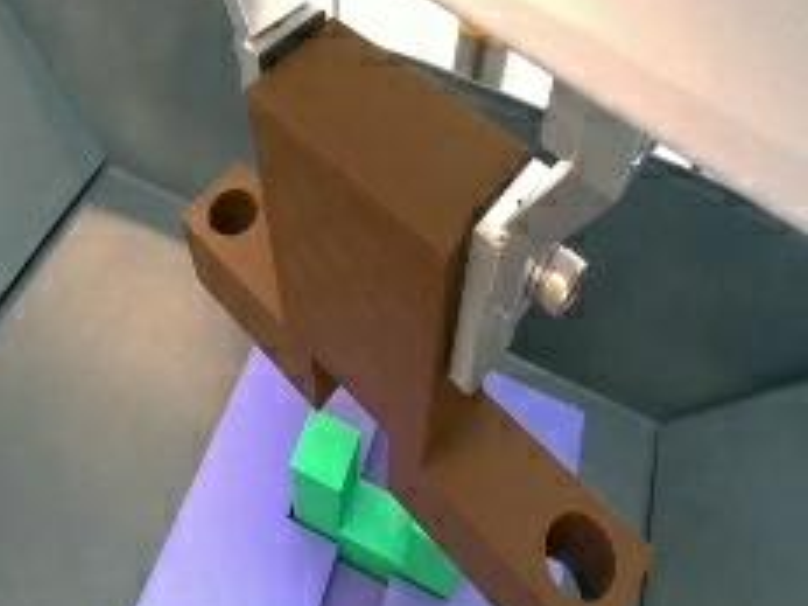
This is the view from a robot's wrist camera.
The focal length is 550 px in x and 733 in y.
the green block seen at column 323, row 460 aperture needed (mm)	34
